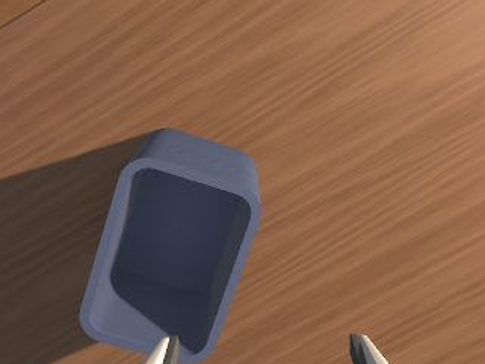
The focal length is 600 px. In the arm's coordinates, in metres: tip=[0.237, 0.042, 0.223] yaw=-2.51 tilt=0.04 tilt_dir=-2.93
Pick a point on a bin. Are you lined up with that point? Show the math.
Bin: pixel (172, 245)
Where the gripper would land: (249, 151)
Gap right in the image ≈ -0.053 m
Gap up in the image ≈ -0.065 m
Image right, in the arm's axes = (cos(yaw), sin(yaw)) = (cos(-2.51), sin(-2.51)) = (-0.807, -0.590)
Image up, in the arm's axes = (-sin(yaw), cos(yaw)) = (0.590, -0.807)
Move = gap right × image right + gap up × image up = -0.053 × (-0.807, -0.590) + (-0.065) × (0.590, -0.807) = (0.004, 0.084) m
Target = tip + move = (0.237, 0.042) + (0.004, 0.084) = (0.241, 0.126) m
Length of the move = √(0.004² + 0.084²) = 0.084 m
Lined up (within 0.02 m)? 0.084 ≥ 0.02, so no
